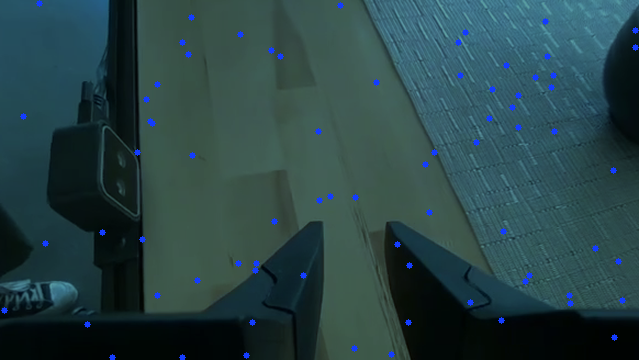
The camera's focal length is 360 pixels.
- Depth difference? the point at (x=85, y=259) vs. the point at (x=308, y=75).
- 77.1 cm
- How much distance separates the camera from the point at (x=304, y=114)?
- 27.4 cm
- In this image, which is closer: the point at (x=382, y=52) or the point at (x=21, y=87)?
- The point at (x=382, y=52)
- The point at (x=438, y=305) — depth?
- 6.8 cm
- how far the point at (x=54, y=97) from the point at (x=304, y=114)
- 144.4 cm
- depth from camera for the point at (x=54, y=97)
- 131.2 cm
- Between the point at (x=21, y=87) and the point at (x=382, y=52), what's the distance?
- 155.1 cm
